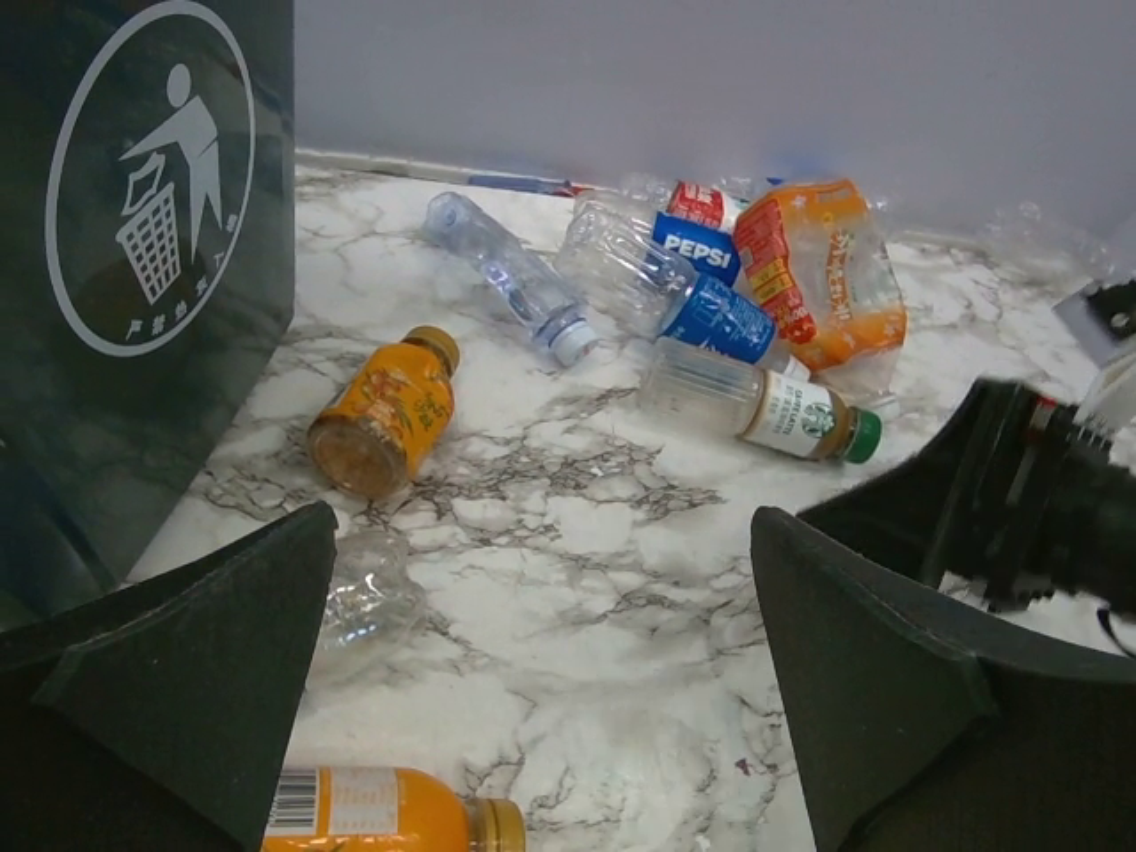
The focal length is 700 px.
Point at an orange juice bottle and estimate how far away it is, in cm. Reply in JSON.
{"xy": [373, 439], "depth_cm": 37.4}
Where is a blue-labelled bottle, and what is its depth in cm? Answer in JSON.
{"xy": [535, 291], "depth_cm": 50.4}
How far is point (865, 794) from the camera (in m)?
0.09
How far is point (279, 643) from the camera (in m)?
0.12
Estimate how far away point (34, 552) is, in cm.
26.3
